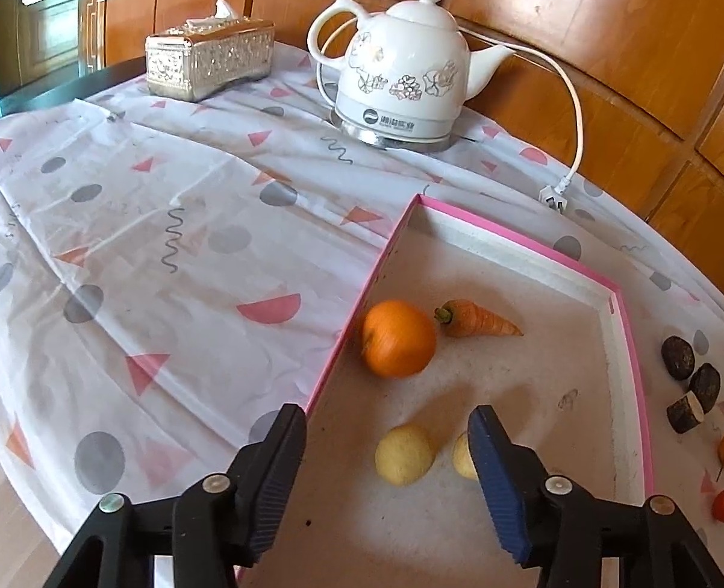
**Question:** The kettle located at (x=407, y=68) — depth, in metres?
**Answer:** 0.327

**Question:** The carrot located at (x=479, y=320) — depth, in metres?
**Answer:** 0.213

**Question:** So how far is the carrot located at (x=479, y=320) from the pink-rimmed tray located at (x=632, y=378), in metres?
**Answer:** 0.119

